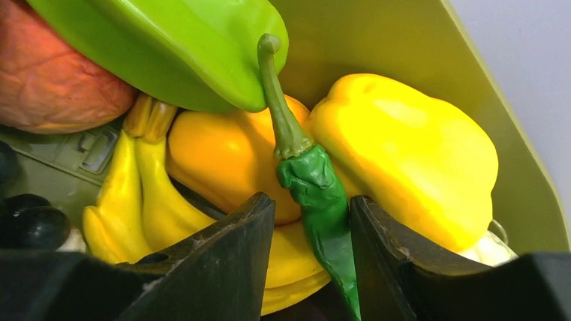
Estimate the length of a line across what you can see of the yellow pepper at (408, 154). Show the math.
Real span: about 8.1 cm
Opposite edges: (316, 106), (491, 198)
Span in pixels = sqrt((491 - 316)^2 + (198 - 106)^2) = 198 px
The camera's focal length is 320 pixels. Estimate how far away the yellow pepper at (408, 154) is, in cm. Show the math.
Depth = focal length * real span / span in pixels = 320 * 8.1 / 198 = 13.1 cm
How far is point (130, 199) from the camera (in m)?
0.14
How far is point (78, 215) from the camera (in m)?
0.16
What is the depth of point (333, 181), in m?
0.12
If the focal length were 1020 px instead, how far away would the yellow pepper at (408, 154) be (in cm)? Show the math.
Depth = focal length * real span / span in pixels = 1020 * 8.1 / 198 = 41.7 cm
